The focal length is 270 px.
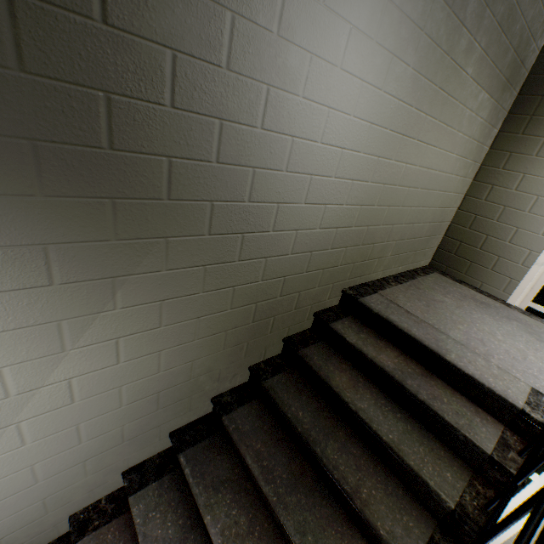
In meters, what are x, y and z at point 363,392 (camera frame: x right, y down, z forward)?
(0.63, 0.83, 1.89)

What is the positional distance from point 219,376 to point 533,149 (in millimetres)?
3599

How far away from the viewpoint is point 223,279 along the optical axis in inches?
59.6

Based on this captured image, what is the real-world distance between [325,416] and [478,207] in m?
2.87

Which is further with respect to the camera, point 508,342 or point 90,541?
point 508,342

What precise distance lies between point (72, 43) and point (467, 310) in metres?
3.17

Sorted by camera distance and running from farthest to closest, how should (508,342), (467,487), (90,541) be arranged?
(508,342)
(90,541)
(467,487)

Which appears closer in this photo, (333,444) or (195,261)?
(195,261)

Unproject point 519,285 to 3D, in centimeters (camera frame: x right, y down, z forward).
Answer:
(261, 14, 287)

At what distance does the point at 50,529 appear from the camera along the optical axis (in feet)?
5.36

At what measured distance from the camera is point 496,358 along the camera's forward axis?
197cm

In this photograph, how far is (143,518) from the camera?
1605 millimetres

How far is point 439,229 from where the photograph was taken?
3184 mm

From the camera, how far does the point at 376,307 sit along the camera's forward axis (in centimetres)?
227

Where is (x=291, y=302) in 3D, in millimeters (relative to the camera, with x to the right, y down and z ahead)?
(150, 226, 2041)

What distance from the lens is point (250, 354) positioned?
6.67 ft

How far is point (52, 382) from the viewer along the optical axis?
3.92 feet

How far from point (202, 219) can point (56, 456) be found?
4.70 ft

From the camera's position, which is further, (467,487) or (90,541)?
(90,541)

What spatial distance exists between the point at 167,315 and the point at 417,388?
1.63 metres

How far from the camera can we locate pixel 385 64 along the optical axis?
1480 mm

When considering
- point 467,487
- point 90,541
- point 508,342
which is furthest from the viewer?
point 508,342

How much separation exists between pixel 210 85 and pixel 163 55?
0.58 ft
